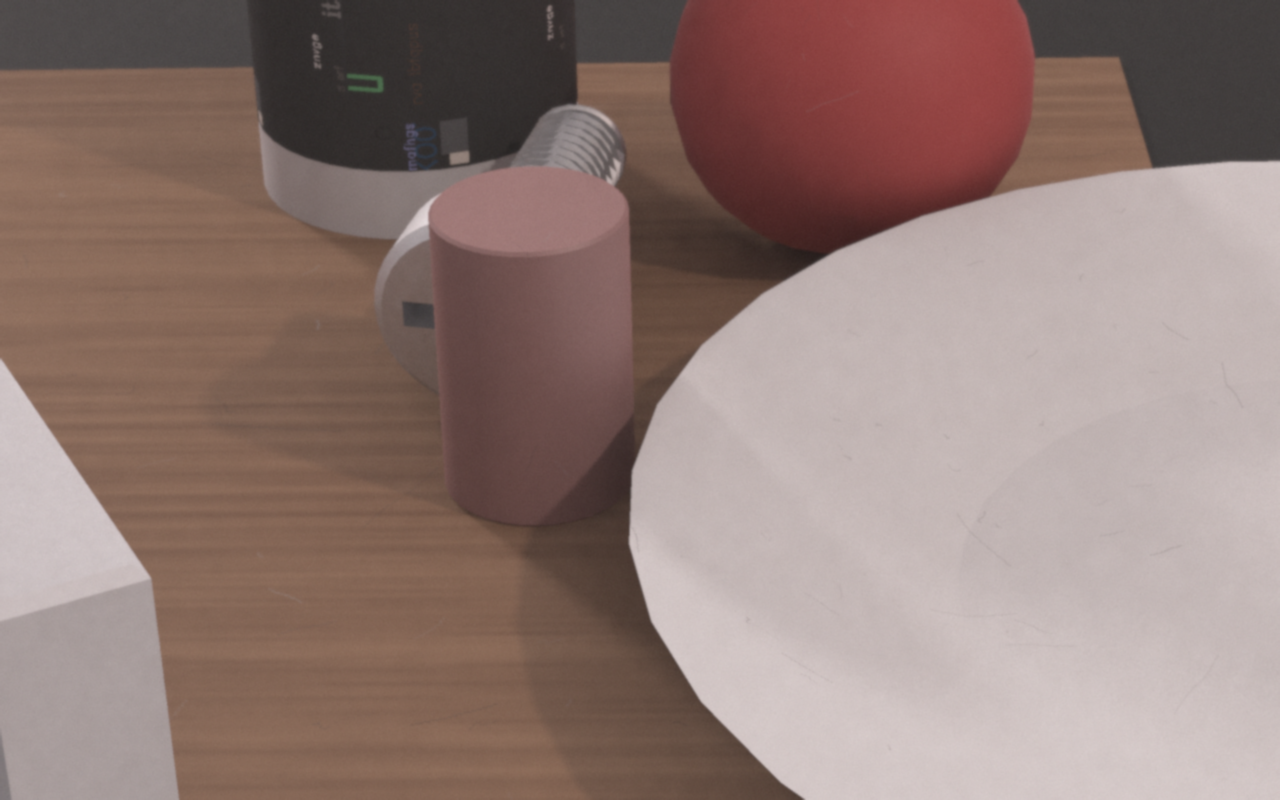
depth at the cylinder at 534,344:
47.5 cm.
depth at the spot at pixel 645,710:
44.7 cm.
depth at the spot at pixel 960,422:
50.4 cm.
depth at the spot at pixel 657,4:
69.6 cm.
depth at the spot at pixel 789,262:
57.5 cm.
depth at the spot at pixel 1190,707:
43.8 cm.
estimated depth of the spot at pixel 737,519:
46.2 cm.
